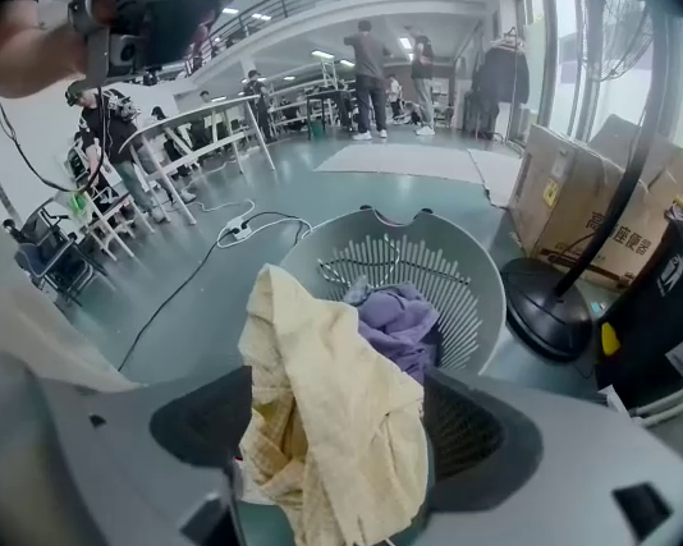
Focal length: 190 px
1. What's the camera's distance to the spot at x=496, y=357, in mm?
About 422 millimetres.
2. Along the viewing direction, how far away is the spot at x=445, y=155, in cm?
Its depth is about 162.9 centimetres.
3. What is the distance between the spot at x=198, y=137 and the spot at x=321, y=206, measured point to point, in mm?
Just about 5369 millimetres.
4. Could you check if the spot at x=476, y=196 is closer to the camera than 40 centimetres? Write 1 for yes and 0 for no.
0
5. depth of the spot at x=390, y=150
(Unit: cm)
I'd say 183.8 centimetres.
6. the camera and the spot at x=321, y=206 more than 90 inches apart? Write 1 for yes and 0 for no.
0
